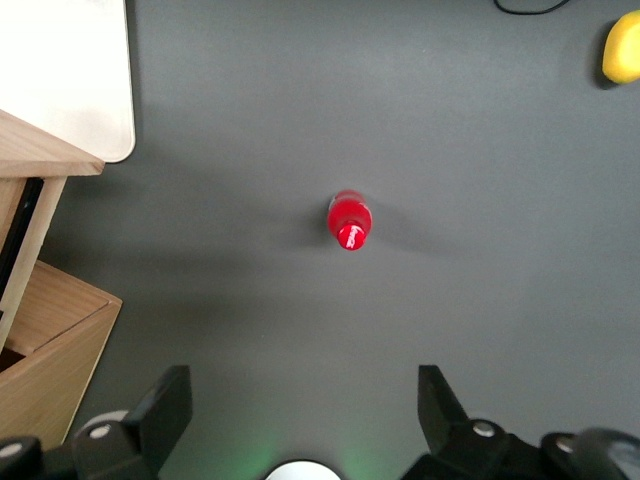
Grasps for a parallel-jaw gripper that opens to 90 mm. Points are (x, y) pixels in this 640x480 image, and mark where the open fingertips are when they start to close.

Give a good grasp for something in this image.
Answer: [[325, 230], [374, 219]]

